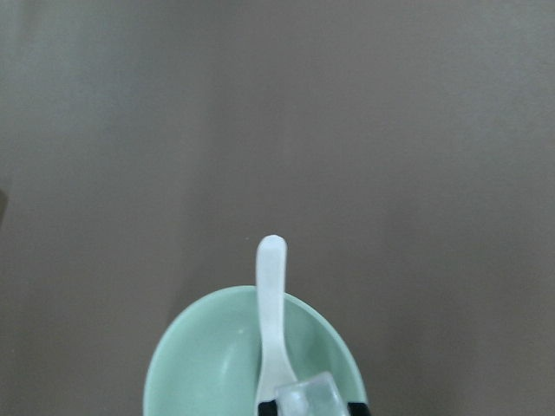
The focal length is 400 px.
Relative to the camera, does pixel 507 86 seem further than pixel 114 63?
No

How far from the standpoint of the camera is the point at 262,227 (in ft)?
0.992

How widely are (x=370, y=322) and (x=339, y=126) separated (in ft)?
0.476

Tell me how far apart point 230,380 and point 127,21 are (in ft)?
1.134

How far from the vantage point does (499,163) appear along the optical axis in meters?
0.268

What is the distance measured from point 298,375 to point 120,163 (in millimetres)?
231

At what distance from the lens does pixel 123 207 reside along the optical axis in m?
0.340

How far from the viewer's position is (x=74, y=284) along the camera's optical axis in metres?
0.334

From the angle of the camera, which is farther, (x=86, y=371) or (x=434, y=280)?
(x=86, y=371)

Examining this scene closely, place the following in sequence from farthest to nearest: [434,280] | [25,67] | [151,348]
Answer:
[25,67] → [151,348] → [434,280]

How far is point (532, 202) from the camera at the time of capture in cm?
25.7

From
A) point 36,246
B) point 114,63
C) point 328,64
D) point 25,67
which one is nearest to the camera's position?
point 328,64

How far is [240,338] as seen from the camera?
0.268 meters

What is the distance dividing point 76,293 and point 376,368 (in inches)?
9.59

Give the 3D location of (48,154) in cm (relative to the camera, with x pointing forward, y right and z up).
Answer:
(37.8, -21.8, 4.9)

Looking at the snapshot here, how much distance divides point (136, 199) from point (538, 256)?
0.297m

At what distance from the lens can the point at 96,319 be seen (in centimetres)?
32.0

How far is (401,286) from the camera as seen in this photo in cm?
26.6

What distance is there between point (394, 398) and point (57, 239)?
11.71 inches

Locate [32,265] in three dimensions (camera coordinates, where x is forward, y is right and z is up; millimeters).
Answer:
(350, -215, -52)

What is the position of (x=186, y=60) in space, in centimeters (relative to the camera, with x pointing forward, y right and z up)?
(36.2, -8.3, 13.2)

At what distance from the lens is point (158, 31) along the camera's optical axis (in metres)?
0.380
